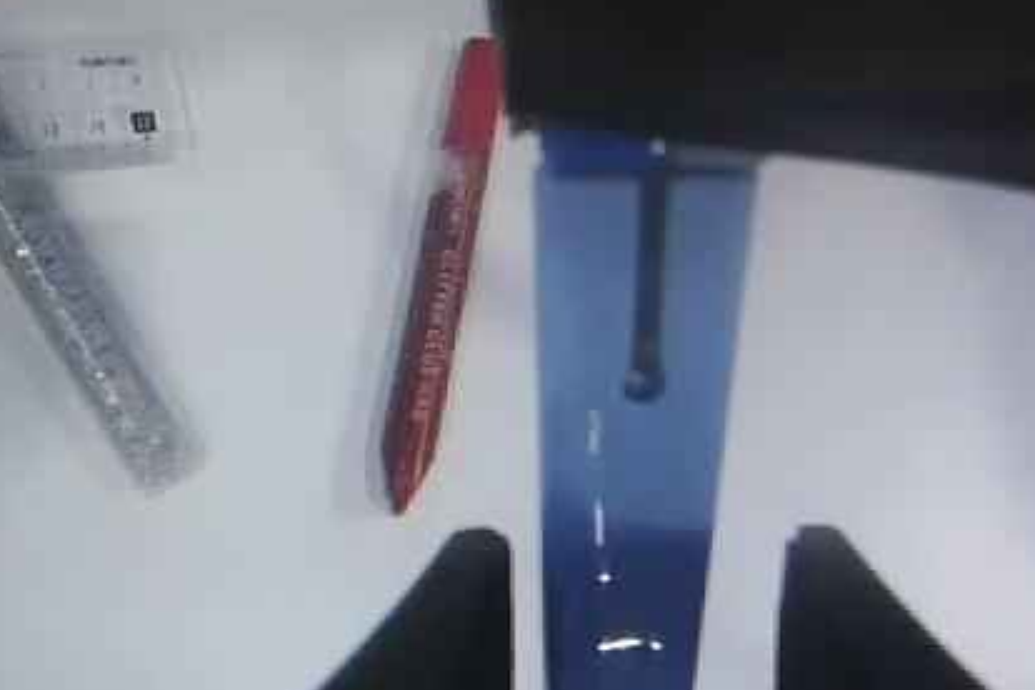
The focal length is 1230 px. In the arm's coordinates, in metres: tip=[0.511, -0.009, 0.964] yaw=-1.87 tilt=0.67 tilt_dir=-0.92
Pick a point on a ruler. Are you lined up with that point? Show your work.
Ruler: at (83, 111)
Where the gripper would land if it went straight down: (293, 540)
Offset right in the picture ≈ -0.055 m
Offset up in the picture ≈ 0.099 m
Picture right, in the arm's axes = (cos(yaw), sin(yaw)) = (cos(-1.87), sin(-1.87)) = (-0.295, -0.956)
Picture up, in the arm's axes = (-sin(yaw), cos(yaw)) = (0.956, -0.295)
Move = offset right × picture right + offset up × picture up = -0.055 × (-0.295, -0.956) + 0.099 × (0.956, -0.295) = (0.111, 0.023) m
New position = tip + move = (0.511, -0.009) + (0.111, 0.023) = (0.622, 0.014) m
Length of the move = √(0.111² + 0.023²) = 0.113 m
Lined up (within 0.02 m)? 0.113 ≥ 0.02, so no
